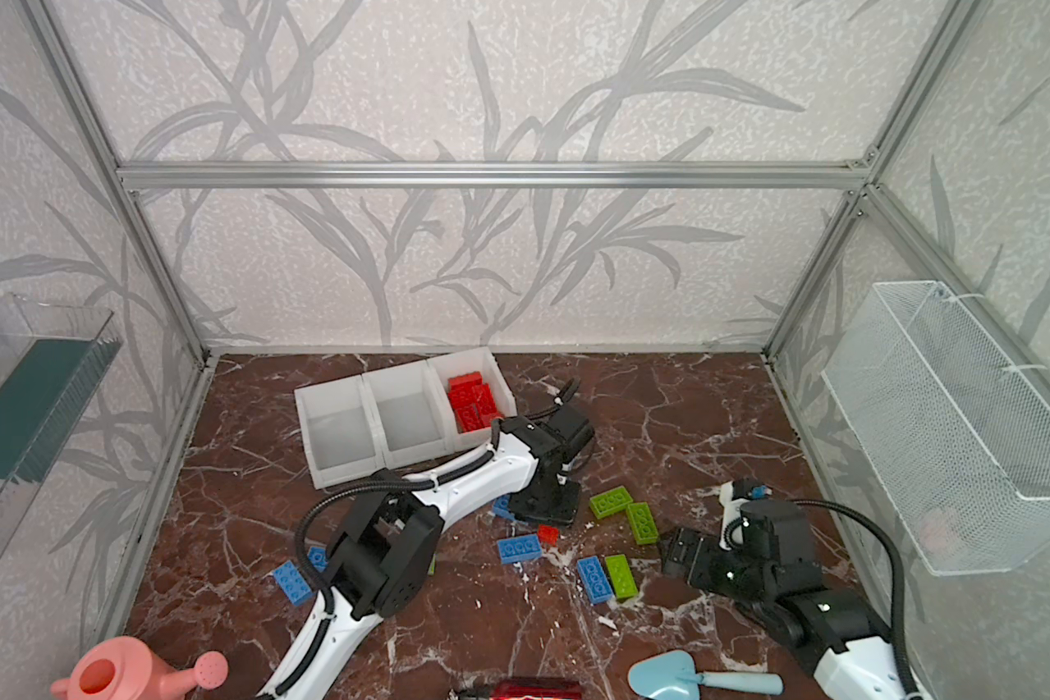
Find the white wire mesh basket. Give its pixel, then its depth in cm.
(956, 470), 80.2 cm
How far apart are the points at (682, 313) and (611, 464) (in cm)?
37.7
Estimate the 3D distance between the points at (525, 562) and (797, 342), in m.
0.730
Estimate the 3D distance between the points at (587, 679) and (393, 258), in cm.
76.4
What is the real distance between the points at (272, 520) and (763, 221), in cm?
97.9
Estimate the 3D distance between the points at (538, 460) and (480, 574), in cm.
29.3
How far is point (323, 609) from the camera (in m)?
0.622
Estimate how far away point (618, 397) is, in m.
1.161
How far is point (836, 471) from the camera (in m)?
1.092
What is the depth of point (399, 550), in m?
0.586
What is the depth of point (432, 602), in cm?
90.1
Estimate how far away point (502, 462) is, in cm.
69.2
